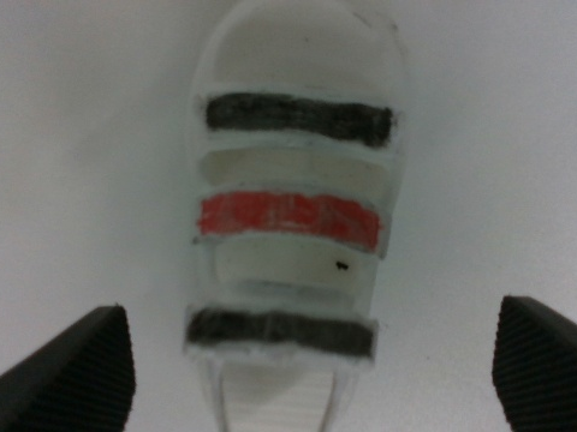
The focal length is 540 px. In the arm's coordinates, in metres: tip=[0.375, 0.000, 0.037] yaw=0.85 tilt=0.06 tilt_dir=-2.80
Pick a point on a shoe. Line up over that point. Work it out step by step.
Shoe: at (293, 216)
Spot straight below the gripper: (323, 359)
Error right in the image ≈ -0.007 m
Error up in the image ≈ 0.031 m
Image right, in the arm's axes = (cos(yaw), sin(yaw)) = (cos(0.85), sin(0.85)) = (0.660, 0.751)
Image up, in the arm's axes = (-sin(yaw), cos(yaw)) = (-0.751, 0.660)
Move = error right × image right + error up × image up = -0.007 × (0.660, 0.751) + 0.031 × (-0.751, 0.660) = (-0.028, 0.015) m
Target = tip + move = (0.375, 0.000) + (-0.028, 0.015) = (0.347, 0.015) m
Distance to move = √((-0.028)² + 0.015²) = 0.032 m
Lined up before moving (within 0.02 m)? 0.032 ≥ 0.02, so no
